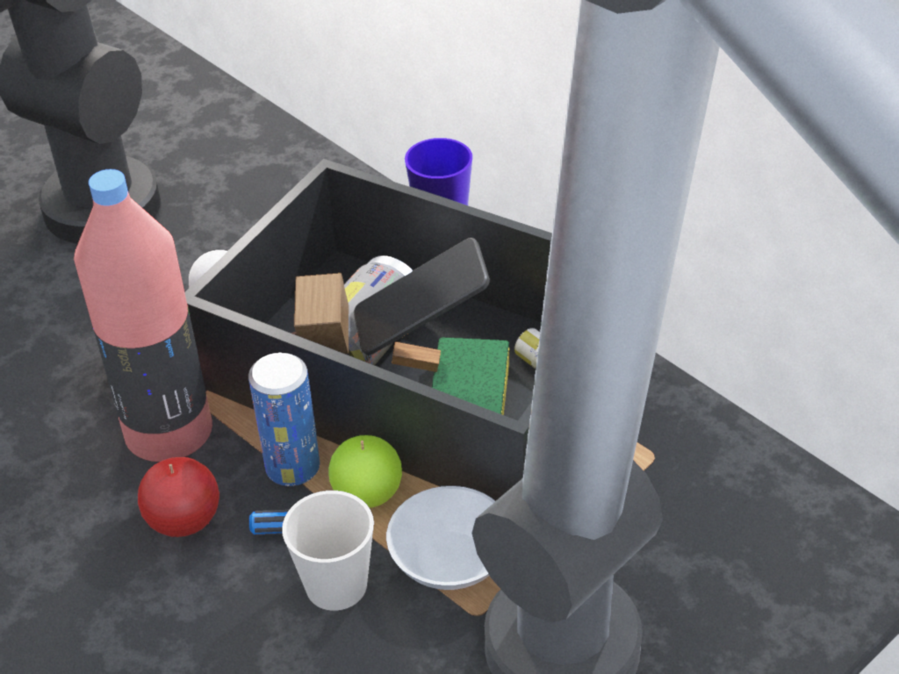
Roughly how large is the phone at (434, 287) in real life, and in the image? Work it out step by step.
Physical size ≈ 14.6 cm
Opposite edges: (357, 333), (483, 259)
Apparent size = √((483 - 357)² + (333 - 259)²) = 146 px
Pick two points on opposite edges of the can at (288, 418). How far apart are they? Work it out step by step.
Physical size ≈ 5.1 cm
Opposite edges: (257, 424), (312, 415)
Apparent size = √((312 - 257)² + (424 - 415)²) = 56 px
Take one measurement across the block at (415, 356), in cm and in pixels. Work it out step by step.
Physical size ≈ 4.5 cm
Opposite edges: (393, 352), (438, 361)
Apparent size = √((438 - 393)² + (361 - 352)²) = 46 px
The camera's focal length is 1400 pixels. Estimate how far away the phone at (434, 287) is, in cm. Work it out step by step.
Distance = focal length · physical size / apparent size = 1400 · 14.6 / 146 = 140.0 cm
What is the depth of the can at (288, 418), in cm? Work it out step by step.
Distance = focal length · physical size / apparent size = 1400 · 5.1 / 56 = 127.5 cm
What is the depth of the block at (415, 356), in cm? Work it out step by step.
Distance = focal length · physical size / apparent size = 1400 · 4.5 / 46 = 137.0 cm
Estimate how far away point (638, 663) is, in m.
1.186
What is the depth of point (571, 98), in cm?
77.9
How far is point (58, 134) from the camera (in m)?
1.552
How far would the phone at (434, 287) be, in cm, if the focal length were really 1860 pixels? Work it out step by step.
Distance = focal length · physical size / apparent size = 1860 · 14.6 / 146 = 186.0 cm
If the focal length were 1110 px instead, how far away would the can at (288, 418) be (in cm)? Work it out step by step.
Distance = focal length · physical size / apparent size = 1110 · 5.1 / 56 = 101.1 cm
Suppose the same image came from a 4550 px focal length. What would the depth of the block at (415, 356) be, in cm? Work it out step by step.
Distance = focal length · physical size / apparent size = 4550 · 4.5 / 46 = 445.1 cm
